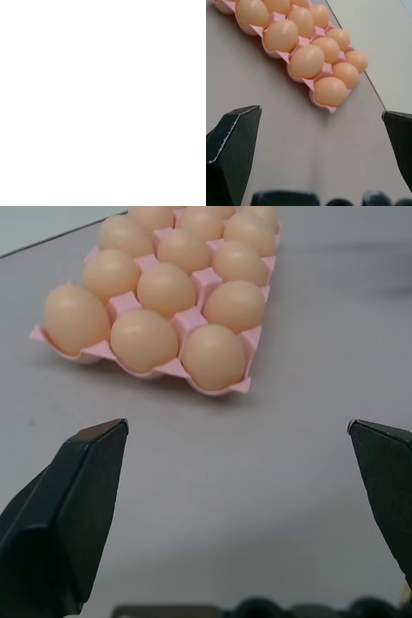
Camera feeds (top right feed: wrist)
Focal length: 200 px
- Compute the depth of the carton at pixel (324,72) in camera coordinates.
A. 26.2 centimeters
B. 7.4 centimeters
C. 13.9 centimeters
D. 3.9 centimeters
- A
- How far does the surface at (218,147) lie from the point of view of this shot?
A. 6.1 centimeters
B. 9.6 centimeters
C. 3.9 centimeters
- A
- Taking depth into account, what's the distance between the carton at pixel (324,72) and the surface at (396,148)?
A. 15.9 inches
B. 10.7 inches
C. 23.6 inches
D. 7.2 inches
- D
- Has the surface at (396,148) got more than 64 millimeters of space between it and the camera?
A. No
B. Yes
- B
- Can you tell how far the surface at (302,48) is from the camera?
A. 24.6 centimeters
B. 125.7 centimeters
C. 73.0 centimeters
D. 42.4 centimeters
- A
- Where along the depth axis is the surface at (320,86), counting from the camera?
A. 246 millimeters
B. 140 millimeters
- A
